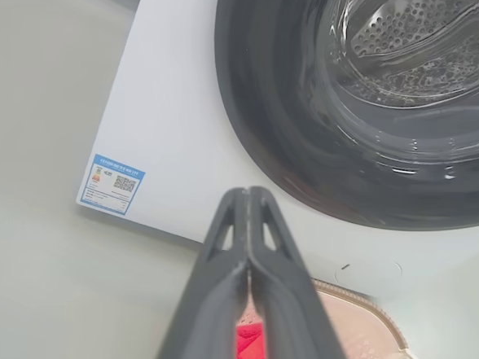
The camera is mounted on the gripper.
From the image, the width of the blue-edged sticker located at column 112, row 183 is estimated at 2.7 inches.
